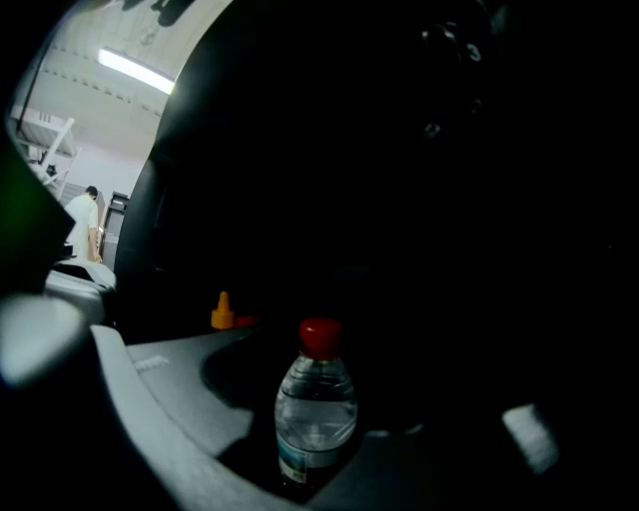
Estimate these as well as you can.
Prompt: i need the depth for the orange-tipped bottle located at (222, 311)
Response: Somewhere near 160 millimetres.

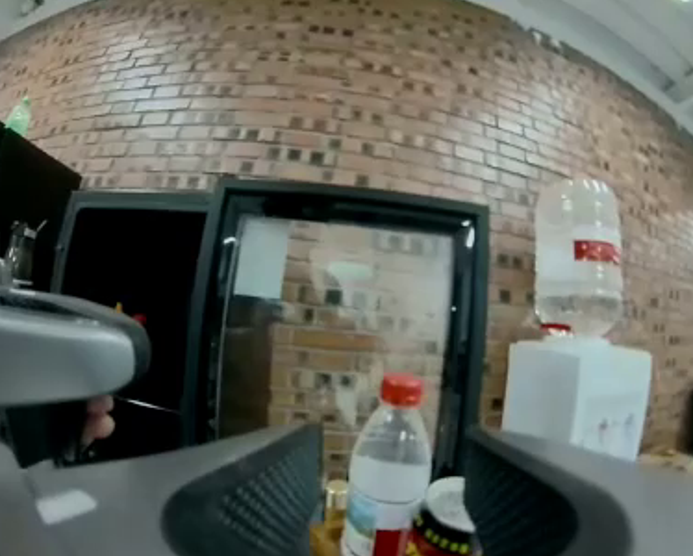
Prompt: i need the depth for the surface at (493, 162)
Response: Somewhere near 863 millimetres.

